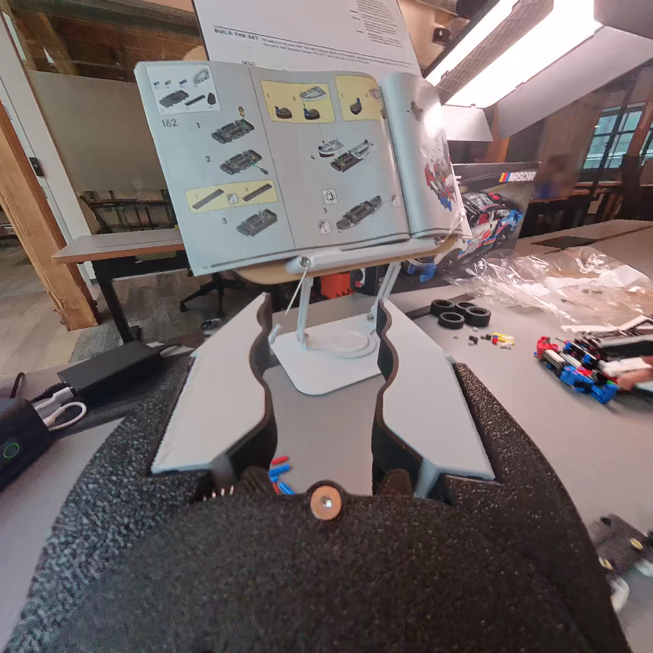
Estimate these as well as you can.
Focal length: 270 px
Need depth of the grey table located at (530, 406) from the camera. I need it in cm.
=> 31.9 cm
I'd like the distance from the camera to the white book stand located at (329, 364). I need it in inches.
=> 15.7 in
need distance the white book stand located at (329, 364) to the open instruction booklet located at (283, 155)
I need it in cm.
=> 26.3 cm
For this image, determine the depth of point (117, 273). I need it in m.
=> 1.435 m
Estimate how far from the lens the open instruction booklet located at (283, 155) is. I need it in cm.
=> 28.2 cm
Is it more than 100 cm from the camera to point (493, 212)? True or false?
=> false
